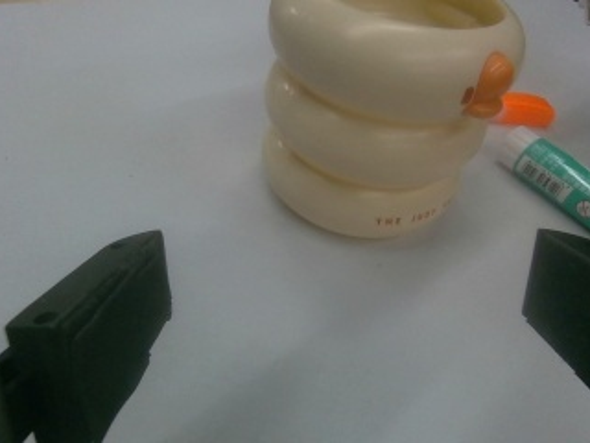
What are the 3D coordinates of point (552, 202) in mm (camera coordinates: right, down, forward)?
(152, -11, 230)

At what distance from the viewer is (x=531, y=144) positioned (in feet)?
0.750

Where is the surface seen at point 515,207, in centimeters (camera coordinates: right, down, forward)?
(12.7, -0.8, 22.5)

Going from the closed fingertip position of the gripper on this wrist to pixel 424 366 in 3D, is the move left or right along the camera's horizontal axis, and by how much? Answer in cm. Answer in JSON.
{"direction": "right", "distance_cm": 3.8}

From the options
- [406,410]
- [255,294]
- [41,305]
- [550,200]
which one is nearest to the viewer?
[41,305]

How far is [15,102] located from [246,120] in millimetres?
135

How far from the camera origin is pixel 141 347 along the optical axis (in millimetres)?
77

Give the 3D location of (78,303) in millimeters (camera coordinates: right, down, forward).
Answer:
(-34, 13, 63)

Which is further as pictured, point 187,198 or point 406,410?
point 187,198

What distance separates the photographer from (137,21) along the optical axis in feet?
1.084

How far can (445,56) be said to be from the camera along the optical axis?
126 millimetres

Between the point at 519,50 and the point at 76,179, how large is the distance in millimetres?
205

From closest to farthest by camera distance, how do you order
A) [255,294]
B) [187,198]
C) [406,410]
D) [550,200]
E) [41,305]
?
1. [41,305]
2. [406,410]
3. [255,294]
4. [187,198]
5. [550,200]

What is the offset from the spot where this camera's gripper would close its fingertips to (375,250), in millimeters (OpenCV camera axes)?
(26, 6, 80)

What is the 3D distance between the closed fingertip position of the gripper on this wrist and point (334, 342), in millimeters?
61

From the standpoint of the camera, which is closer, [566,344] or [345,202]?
[566,344]

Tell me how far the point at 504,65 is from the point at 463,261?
97mm

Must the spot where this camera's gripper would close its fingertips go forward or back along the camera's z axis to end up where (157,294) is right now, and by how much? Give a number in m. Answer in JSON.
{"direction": "back", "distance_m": 0.030}

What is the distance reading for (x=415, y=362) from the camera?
15.6cm

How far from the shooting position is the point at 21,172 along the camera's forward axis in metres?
0.203

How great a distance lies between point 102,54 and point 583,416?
13.56 inches

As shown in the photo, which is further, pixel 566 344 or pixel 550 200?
pixel 550 200

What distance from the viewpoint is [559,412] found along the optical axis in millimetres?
148

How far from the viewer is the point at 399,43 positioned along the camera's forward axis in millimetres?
127

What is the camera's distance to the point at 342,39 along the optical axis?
0.430 feet

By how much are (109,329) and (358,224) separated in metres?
0.125
